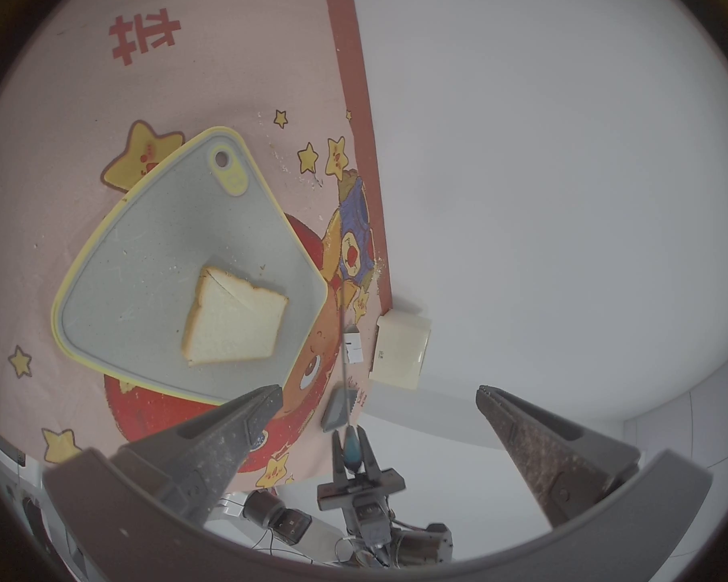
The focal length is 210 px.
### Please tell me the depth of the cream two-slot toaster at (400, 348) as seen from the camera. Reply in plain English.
The range from the camera to the cream two-slot toaster at (400, 348) is 60.9 cm.

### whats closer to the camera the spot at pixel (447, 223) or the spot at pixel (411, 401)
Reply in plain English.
Between the spot at pixel (411, 401) and the spot at pixel (447, 223), the nearer to the camera turns out to be the spot at pixel (447, 223).

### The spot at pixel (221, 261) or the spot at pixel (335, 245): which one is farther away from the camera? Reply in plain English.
Checking the spot at pixel (221, 261) against the spot at pixel (335, 245), the farther from the camera turns out to be the spot at pixel (335, 245).

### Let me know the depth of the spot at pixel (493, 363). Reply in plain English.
The camera is separated from the spot at pixel (493, 363) by 81.2 cm.

